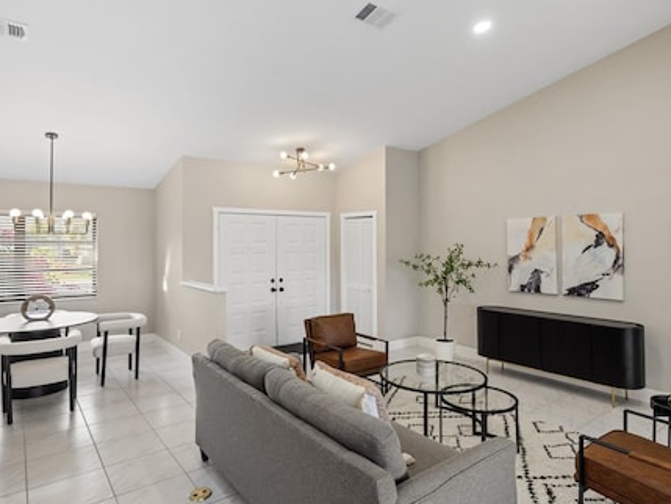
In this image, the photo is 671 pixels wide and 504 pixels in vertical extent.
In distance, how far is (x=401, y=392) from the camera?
4544 mm

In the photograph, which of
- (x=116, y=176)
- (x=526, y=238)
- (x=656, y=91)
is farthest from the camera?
(x=116, y=176)

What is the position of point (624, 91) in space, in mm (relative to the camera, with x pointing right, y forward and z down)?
(2905, 4465, -1609)

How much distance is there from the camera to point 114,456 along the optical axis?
330 cm

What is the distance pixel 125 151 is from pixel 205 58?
2.28m

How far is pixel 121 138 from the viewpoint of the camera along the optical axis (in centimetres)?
523

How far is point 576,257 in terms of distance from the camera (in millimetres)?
4854

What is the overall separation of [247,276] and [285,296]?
679mm

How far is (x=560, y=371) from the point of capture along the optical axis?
461 cm

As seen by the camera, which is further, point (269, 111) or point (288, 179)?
point (288, 179)

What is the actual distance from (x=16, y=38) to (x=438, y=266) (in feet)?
17.1

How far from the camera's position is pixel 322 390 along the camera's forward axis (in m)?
2.40

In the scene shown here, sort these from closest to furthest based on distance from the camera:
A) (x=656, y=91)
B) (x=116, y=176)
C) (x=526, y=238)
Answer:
(x=656, y=91)
(x=526, y=238)
(x=116, y=176)

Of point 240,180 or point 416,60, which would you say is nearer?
point 416,60

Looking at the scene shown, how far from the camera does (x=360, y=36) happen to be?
12.6 ft

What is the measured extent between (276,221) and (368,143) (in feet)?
5.86

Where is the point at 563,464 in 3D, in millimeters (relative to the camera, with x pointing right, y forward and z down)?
(1586, 3102, 1469)

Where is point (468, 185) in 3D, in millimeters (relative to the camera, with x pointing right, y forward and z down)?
(1781, 5982, -889)

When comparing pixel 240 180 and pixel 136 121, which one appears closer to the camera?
pixel 136 121

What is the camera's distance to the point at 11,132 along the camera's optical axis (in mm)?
4794

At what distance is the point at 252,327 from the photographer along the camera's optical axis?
6.52m

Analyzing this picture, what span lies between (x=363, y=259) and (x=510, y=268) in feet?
7.08

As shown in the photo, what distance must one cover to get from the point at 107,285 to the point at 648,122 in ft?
23.0
